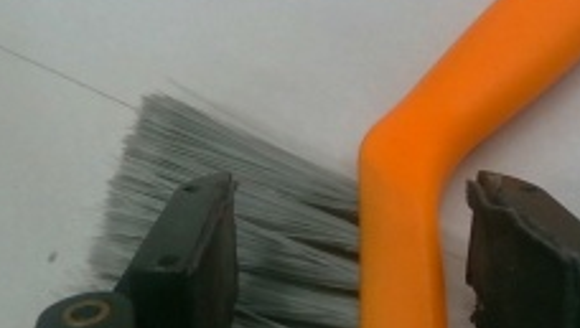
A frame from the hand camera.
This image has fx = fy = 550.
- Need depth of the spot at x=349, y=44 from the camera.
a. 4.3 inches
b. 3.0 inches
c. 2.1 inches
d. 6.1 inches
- d
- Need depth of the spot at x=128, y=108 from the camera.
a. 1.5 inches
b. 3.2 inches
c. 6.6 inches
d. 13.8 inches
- c
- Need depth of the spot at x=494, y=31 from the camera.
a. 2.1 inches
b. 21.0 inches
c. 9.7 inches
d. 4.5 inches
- d
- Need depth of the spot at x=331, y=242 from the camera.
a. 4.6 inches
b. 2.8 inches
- a
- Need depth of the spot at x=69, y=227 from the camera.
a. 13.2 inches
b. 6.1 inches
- b
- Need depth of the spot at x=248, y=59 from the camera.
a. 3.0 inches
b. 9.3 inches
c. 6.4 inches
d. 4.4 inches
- c
